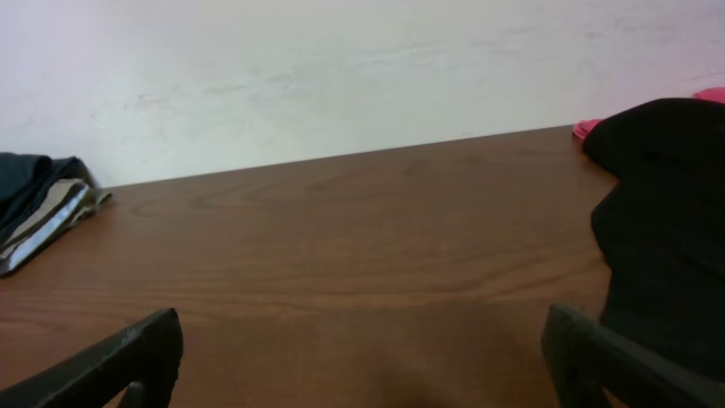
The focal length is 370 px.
* **depth reading for point (432, 355) (centimetres):** 27.3
* **distance camera to point (718, 163) (centimetres):** 39.2
* **point (576, 19) z distance from camera (centimetres):** 48.0
* **est. distance point (432, 355) to point (565, 388) (centimetres):** 20.0
* **point (147, 353) depth (centimetres):** 8.0
